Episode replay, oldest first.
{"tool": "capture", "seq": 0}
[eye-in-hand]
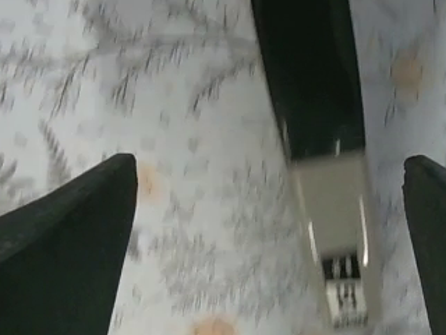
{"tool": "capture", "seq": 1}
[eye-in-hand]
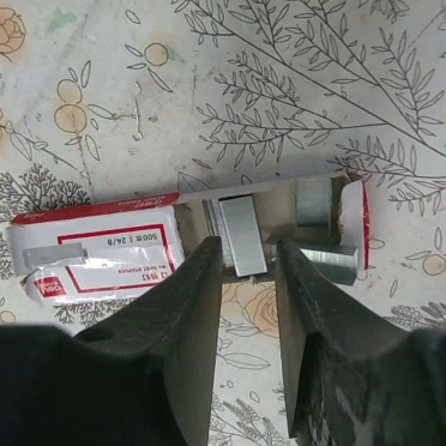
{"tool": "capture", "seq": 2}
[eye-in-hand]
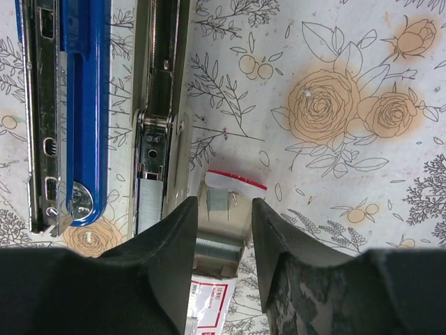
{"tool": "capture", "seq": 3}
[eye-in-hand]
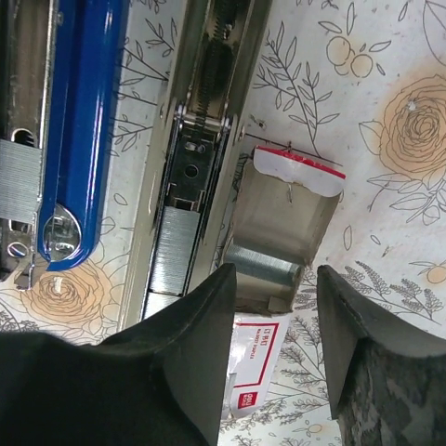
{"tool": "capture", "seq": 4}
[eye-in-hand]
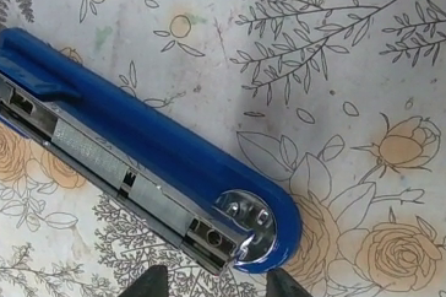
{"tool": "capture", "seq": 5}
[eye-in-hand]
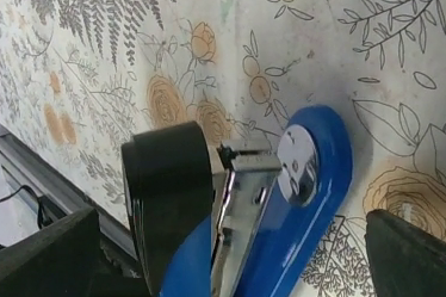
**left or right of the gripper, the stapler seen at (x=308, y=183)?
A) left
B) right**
B) right

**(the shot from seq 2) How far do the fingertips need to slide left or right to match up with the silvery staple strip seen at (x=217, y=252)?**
left 0.2 inches

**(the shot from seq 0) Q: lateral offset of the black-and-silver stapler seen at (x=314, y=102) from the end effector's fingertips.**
right 0.5 inches

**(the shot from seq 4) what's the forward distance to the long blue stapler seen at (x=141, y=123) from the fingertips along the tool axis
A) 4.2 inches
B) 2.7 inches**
B) 2.7 inches

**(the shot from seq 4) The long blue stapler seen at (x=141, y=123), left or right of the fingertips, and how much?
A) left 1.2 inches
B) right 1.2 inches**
A) left 1.2 inches

